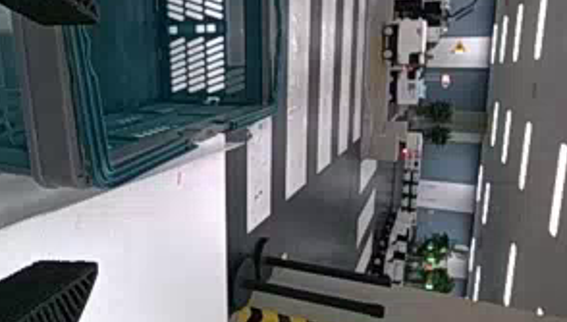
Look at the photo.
distance camera to the point at (166, 191) (m)	0.57
nearer the camera, the point at (546, 243) or the point at (336, 95)	point at (336, 95)
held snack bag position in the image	held snack bag not found
